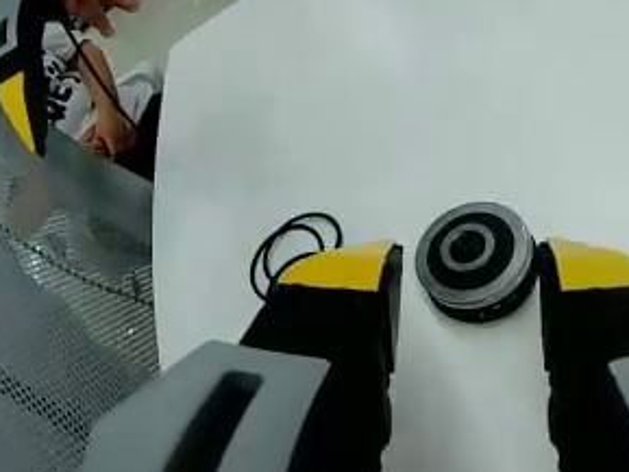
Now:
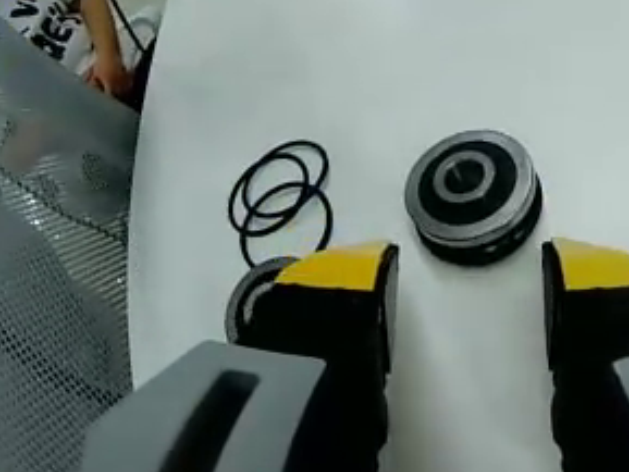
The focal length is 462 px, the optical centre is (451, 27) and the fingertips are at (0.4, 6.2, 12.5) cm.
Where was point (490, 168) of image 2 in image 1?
[491, 239]
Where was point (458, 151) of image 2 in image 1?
[461, 223]
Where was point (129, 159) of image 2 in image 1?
[146, 230]
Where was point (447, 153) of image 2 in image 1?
[451, 225]
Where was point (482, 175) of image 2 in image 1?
[483, 245]
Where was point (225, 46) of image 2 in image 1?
[231, 114]
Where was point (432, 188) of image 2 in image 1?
[439, 257]
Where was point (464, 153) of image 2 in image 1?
[467, 225]
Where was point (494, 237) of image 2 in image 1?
[497, 299]
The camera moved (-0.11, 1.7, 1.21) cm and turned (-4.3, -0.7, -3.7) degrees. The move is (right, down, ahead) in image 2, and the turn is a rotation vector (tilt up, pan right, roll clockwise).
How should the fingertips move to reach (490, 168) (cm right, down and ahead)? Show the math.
Same point in image 1: (491, 239)
Lens distortion: too large to triangulate
Depth by eye ≈ 13.2 cm
Right of the camera ≈ 1.2 cm
Down from the camera ≈ 4.2 cm
Offset = (right, down, depth) − fingertips = (1.2, 4.2, 13.2) − (0.4, 6.2, 12.5) = (0.8, -2.0, 0.7) cm
Is that point where the fingertips would close? no
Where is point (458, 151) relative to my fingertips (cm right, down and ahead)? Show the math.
Same point in image 1: (461, 223)
Lens distortion: too large to triangulate
Depth by eye ≈ 14.3 cm
Right of the camera = (x − centre x) × depth ÷ focal length = (458 − 451) × 14.3 ÷ 462 = 0.2 cm
Down from the camera = (y − centre y) × depth ÷ focal length = (151 − 27) × 14.3 ÷ 462 = 3.8 cm
Offset = (right, down, depth) − fingertips = (0.2, 3.8, 14.3) − (0.4, 6.2, 12.5) = (-0.2, -2.4, 1.8) cm
Is that point where the fingertips would close? no
